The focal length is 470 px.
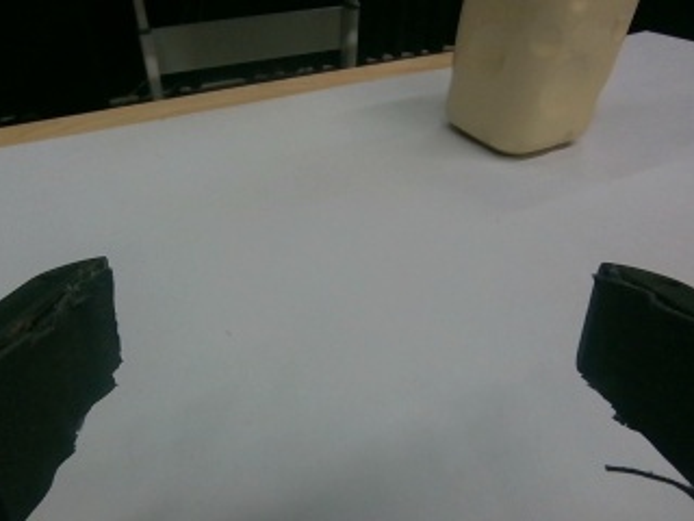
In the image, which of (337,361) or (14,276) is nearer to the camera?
(337,361)

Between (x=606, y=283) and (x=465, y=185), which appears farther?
(x=465, y=185)

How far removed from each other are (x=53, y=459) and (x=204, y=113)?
36.2 centimetres

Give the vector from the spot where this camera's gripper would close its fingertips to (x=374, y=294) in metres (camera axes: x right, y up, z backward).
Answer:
(0.013, -0.008, -0.111)

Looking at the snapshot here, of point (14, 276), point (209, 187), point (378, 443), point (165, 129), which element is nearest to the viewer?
point (378, 443)

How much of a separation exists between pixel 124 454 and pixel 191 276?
0.093 m

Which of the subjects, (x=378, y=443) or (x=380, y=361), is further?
(x=380, y=361)

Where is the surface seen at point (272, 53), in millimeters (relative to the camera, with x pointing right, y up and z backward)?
(-280, 768, -1724)

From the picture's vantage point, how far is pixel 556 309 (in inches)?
8.80

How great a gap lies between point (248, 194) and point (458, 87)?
171 millimetres

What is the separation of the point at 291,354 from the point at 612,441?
0.395 feet

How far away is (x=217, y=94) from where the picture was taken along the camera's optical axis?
46.6 cm

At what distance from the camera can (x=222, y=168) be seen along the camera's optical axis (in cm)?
31.3

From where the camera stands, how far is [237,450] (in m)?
0.160

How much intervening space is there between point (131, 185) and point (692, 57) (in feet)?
1.890

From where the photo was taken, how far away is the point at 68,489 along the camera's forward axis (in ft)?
0.476

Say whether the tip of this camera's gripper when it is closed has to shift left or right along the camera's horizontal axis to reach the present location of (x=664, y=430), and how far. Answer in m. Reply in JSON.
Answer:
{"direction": "right", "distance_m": 0.052}

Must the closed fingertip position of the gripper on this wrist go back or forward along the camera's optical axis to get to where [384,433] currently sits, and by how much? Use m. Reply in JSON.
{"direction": "forward", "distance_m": 0.056}

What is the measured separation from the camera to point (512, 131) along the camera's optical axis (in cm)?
32.4

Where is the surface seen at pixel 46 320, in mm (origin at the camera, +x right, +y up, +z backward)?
(-43, -9, -64)

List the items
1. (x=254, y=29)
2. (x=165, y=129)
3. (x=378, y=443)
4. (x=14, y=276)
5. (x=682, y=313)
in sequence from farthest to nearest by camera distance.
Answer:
(x=254, y=29) > (x=165, y=129) > (x=14, y=276) > (x=378, y=443) > (x=682, y=313)

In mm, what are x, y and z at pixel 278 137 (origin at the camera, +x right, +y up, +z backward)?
(-52, 92, -351)

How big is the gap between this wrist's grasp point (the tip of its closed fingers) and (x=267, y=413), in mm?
81

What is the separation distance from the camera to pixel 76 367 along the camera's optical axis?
0.229ft

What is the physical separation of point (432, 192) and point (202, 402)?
19.0cm

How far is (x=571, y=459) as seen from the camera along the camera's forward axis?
0.167 meters

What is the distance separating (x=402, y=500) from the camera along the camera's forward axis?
152mm
